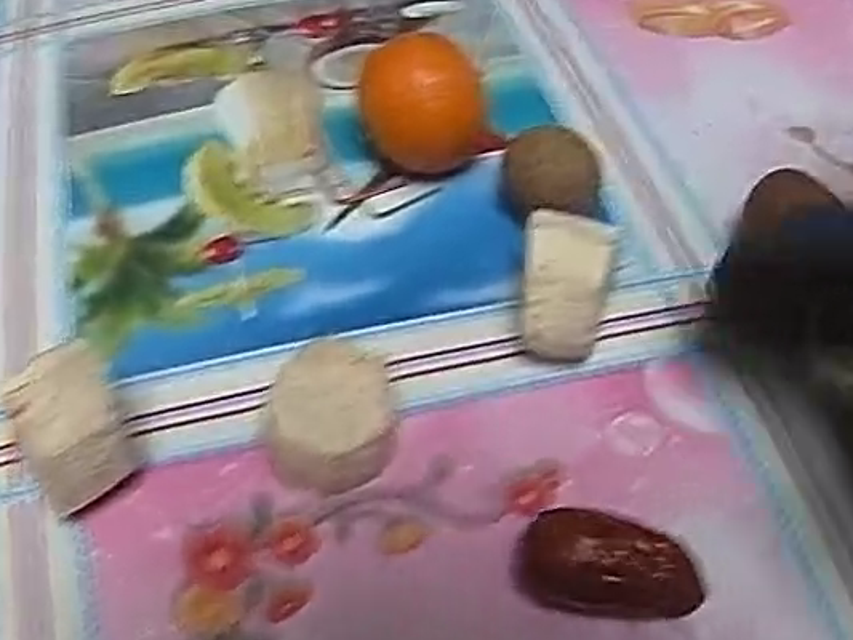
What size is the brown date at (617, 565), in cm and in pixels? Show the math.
Real span ≈ 3.1 cm
Edge pixels: (517, 551), (700, 578)
Span in the image = √((700 - 517)² + (578 - 551)²) = 185 px
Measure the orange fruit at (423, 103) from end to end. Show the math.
Real span ≈ 2.7 cm
Edge pixels: (364, 123), (482, 84)
Span in the image = √((482 - 364)² + (123 - 84)²) = 124 px
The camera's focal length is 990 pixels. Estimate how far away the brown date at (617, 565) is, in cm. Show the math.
Distance = focal length × real span / span in the image = 990 × 3.1 / 185 = 16.6 cm
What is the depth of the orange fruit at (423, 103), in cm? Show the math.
Distance = focal length × real span / span in the image = 990 × 2.7 / 124 = 21.6 cm
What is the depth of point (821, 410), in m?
0.189
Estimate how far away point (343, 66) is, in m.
0.247
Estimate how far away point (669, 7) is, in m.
0.271
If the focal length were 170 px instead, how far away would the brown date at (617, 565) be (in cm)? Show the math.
Distance = focal length × real span / span in the image = 170 × 3.1 / 185 = 2.8 cm
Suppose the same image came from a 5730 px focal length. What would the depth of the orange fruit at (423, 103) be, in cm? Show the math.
Distance = focal length × real span / span in the image = 5730 × 2.7 / 124 = 124.8 cm
